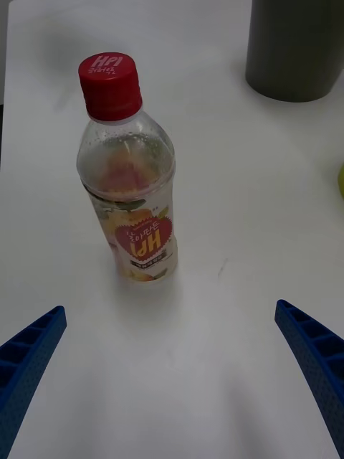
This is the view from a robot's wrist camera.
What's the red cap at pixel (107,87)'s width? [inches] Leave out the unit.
1.1
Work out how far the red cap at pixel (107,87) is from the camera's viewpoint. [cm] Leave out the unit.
13.6
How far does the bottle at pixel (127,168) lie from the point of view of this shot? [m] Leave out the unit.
0.167
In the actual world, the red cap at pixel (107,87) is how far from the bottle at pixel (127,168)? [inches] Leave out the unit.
1.8
